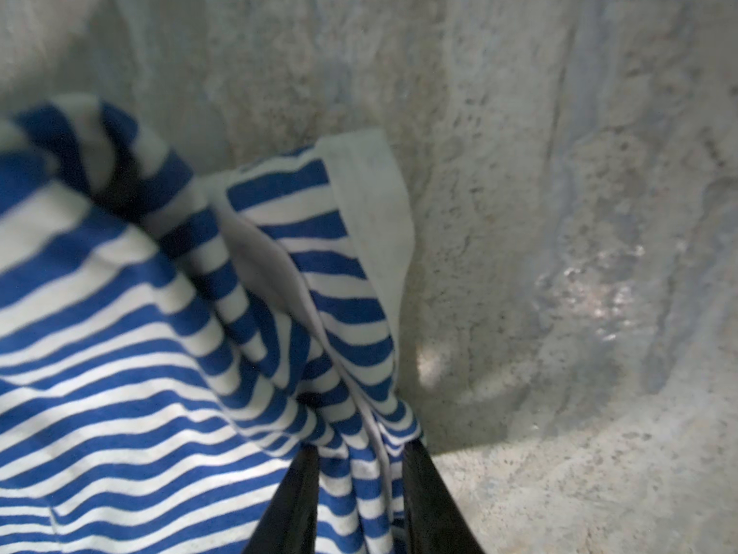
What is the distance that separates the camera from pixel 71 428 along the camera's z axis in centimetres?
9.4

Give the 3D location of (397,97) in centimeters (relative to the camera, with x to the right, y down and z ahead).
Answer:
(0.5, -3.1, 6.0)

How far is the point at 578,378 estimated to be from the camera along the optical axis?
7.7 cm

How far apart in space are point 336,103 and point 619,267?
6.2 centimetres

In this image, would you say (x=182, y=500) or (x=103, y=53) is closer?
(x=103, y=53)

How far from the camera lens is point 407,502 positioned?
0.238ft

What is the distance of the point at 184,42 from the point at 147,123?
0.02 meters

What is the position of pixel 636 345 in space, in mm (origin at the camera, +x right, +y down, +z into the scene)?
(56, 13, 71)

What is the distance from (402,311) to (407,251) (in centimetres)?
1.5

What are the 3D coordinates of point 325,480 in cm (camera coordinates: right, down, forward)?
(-1.3, 5.4, 9.3)

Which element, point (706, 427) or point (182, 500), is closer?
point (706, 427)

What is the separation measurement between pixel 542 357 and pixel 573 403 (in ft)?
0.05

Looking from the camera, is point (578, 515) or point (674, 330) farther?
point (578, 515)

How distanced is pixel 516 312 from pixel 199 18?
0.282 feet

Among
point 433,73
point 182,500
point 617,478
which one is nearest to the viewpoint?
point 433,73

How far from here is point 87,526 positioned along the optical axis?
11.4cm

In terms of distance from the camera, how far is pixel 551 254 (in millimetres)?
67

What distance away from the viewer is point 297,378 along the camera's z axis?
8.0cm

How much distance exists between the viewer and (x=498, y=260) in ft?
0.23

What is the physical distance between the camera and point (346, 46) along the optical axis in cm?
5.9

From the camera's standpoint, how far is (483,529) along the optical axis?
4.15 inches

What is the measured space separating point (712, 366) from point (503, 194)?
0.179 ft

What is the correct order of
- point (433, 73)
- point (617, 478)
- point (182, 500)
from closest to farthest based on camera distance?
point (433, 73) → point (617, 478) → point (182, 500)
